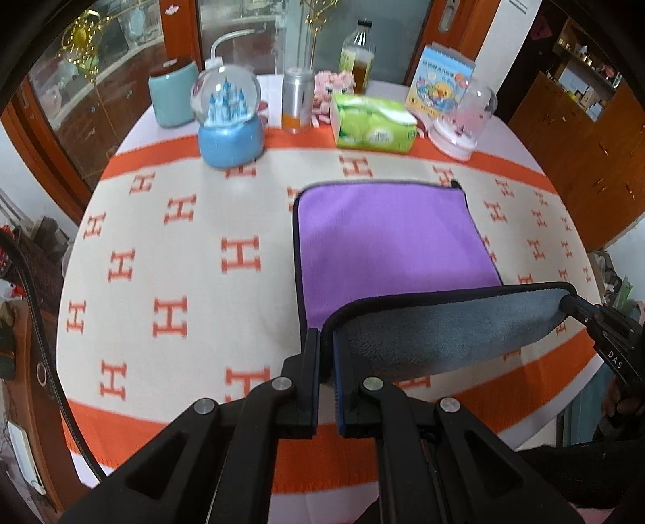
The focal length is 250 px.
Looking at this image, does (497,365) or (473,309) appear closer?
(473,309)

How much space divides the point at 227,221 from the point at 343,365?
263mm

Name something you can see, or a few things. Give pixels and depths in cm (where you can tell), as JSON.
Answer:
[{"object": "teal canister", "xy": [172, 95], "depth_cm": 30.9}, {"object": "purple towel", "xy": [387, 238], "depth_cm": 30.3}, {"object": "bottle", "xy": [358, 53]}, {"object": "metal can", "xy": [297, 99], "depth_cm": 32.6}, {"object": "green tissue pack", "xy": [373, 121], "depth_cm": 33.2}, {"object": "pink dome", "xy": [464, 121], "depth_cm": 35.2}]

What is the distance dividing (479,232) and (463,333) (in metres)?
0.285

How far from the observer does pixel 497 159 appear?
458 millimetres

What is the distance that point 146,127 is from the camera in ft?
1.232

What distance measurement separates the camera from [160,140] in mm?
356

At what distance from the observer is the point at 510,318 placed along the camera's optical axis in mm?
146

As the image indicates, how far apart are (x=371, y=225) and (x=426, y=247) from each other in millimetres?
80

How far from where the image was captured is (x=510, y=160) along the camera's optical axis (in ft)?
1.565

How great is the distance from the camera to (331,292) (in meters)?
0.267

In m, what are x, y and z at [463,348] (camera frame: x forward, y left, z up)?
(0.135, -0.092, -0.048)

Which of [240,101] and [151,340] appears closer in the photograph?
[151,340]

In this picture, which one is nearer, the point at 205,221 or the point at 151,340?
the point at 151,340

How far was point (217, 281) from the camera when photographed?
0.263m

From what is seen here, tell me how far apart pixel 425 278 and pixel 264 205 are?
0.225m

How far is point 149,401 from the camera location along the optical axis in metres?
0.196

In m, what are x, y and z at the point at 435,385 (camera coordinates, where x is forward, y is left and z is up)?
(0.239, -0.130, -0.128)
